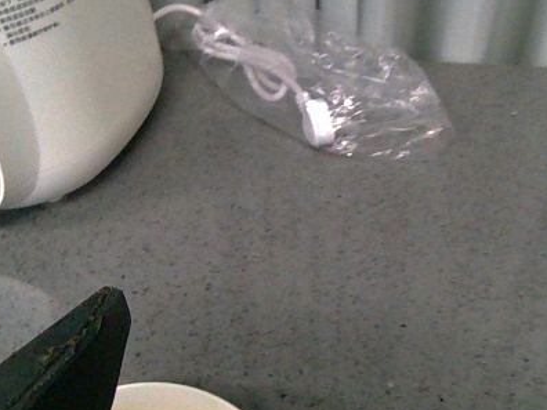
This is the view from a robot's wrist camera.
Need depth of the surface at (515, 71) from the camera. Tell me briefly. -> From the lens, the surface at (515, 71) is about 50.1 cm away.
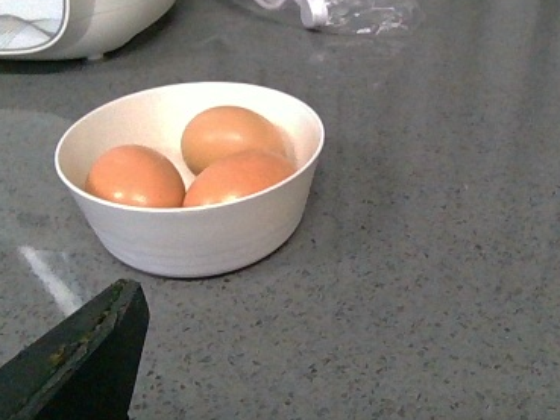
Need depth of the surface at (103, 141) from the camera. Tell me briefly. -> From the lens, the surface at (103, 141) is about 29.8 cm away.
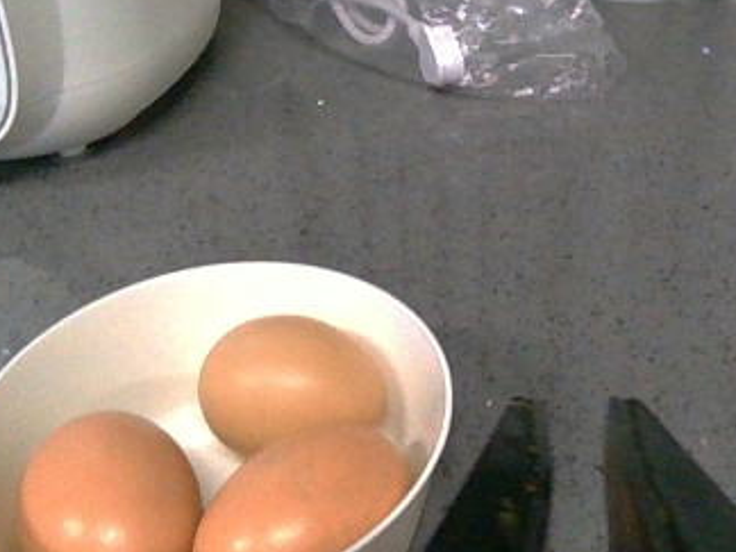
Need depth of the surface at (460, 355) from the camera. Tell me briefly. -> From the lens, the surface at (460, 355) is about 31.4 cm away.
